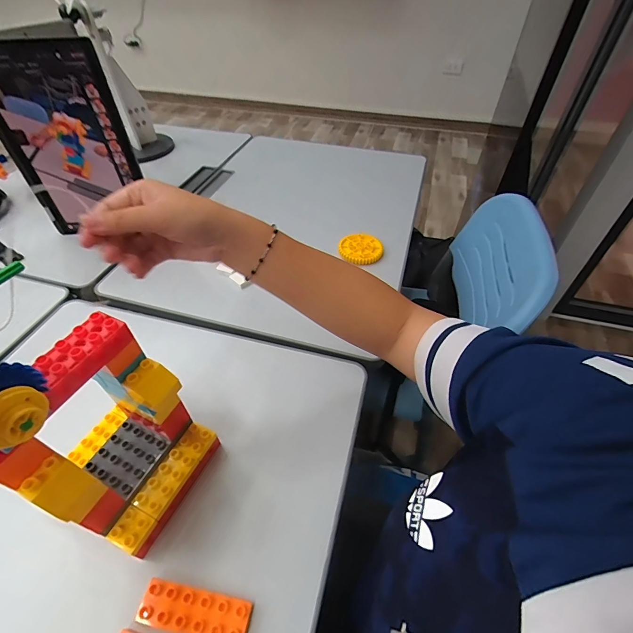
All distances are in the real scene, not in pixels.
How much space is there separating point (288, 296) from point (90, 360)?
0.18 m

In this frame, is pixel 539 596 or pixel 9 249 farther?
pixel 9 249

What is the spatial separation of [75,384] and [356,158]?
2.703 feet

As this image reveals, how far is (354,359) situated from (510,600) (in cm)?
32.3

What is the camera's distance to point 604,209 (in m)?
0.77

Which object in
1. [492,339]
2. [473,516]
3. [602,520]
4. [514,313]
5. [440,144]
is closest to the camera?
[602,520]

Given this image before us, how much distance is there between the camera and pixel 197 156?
912 mm

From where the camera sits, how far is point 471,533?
0.22m

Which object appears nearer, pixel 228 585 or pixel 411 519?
pixel 411 519

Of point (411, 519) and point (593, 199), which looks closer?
point (411, 519)

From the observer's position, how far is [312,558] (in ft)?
1.12

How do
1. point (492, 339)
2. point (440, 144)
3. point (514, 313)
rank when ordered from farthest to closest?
1. point (440, 144)
2. point (514, 313)
3. point (492, 339)

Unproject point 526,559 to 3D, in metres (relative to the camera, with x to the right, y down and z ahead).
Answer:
(0.110, 0.127, 0.184)

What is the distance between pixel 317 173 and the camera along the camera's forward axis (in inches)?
37.71

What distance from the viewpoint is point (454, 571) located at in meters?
0.21

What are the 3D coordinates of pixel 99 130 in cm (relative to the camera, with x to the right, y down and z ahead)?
(-34.6, -29.7, 56.3)

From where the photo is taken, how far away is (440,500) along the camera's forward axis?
9.86 inches

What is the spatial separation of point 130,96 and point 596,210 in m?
1.13

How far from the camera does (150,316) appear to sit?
1.791 ft

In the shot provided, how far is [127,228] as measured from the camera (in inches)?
10.75

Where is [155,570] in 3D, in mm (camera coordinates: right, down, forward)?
(-153, 240, 334)

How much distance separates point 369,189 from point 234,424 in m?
0.71

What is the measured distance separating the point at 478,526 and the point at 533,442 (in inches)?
2.46
